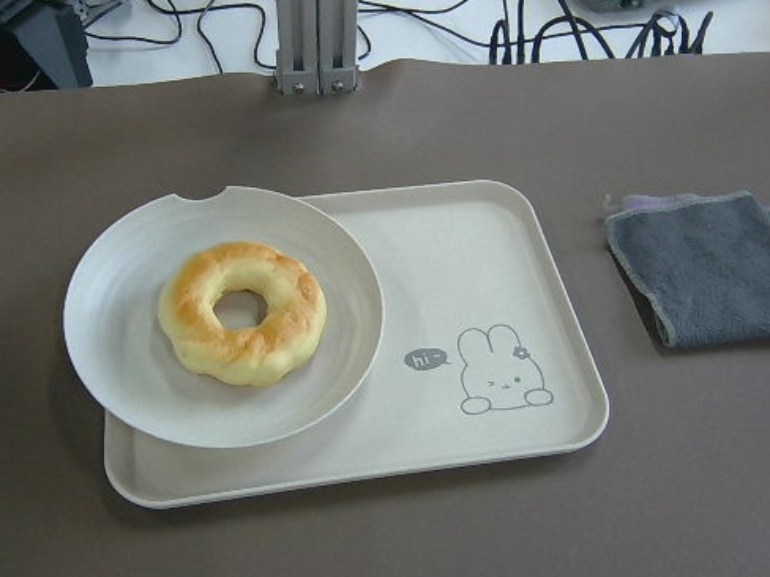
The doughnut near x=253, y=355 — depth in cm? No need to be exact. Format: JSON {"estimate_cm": 44}
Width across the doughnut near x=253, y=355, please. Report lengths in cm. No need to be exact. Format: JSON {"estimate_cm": 10}
